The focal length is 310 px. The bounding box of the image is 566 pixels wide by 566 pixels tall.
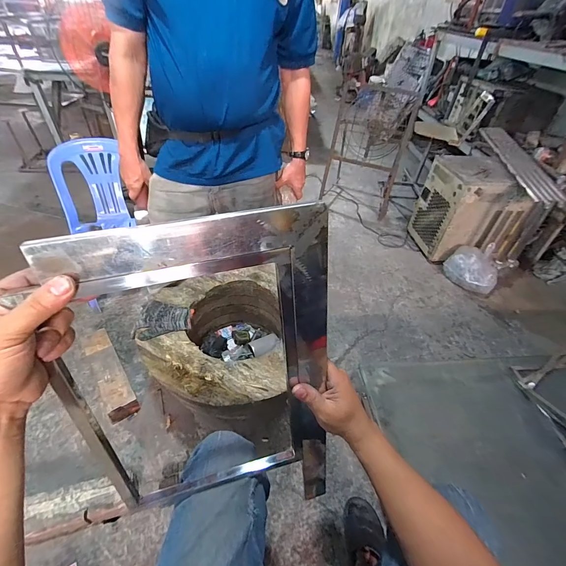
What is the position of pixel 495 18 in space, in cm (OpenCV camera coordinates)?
(137.4, -170.7, 198.6)

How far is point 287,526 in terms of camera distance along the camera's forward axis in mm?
871

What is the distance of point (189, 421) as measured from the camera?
1061mm

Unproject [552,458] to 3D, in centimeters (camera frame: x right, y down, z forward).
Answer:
(71.7, 46.8, 81.9)

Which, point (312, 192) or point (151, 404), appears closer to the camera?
point (151, 404)

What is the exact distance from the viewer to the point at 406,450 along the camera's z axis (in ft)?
2.793

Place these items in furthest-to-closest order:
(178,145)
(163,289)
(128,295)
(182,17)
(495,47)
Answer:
(495,47)
(128,295)
(163,289)
(178,145)
(182,17)

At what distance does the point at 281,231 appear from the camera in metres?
0.292

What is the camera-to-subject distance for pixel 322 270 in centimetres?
32.9

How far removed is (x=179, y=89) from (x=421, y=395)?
1.072 metres

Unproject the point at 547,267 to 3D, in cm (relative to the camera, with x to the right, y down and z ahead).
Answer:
(149.2, -8.7, 173.5)

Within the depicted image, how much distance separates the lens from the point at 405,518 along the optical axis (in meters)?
0.381

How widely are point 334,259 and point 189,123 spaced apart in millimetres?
1154

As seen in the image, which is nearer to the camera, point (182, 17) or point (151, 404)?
point (182, 17)

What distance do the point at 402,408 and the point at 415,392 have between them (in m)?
0.083

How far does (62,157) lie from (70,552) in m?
1.303

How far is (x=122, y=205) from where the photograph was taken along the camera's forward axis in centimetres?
138.9

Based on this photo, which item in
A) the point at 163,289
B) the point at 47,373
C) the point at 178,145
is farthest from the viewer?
the point at 163,289

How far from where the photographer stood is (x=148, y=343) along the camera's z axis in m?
0.819

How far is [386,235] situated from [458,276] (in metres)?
0.508

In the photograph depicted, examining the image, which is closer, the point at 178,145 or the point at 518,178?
the point at 178,145

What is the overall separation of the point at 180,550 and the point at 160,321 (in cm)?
57.4

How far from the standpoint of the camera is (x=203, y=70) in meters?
0.678
